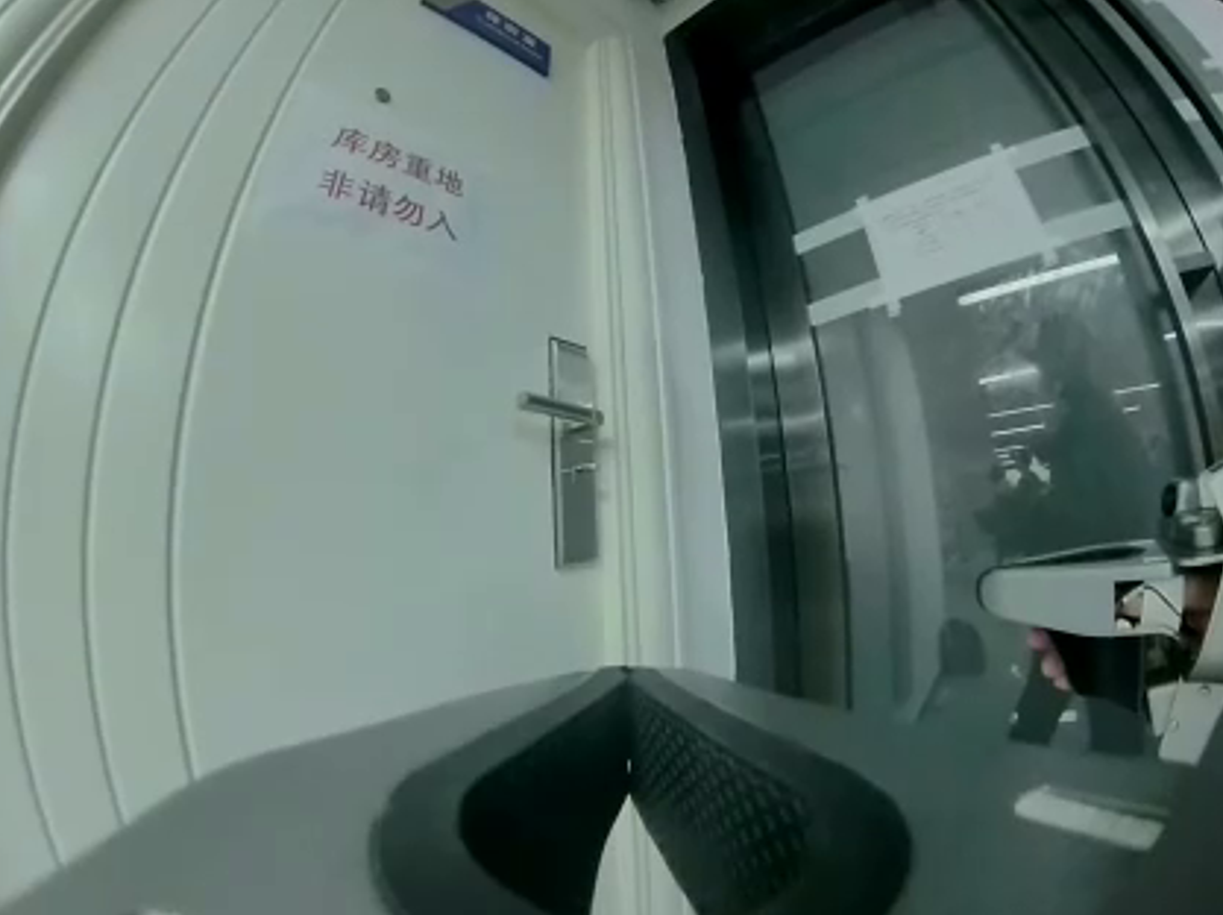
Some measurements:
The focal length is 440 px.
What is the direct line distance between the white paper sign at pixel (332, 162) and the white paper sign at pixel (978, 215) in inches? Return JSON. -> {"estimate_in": 42.5}
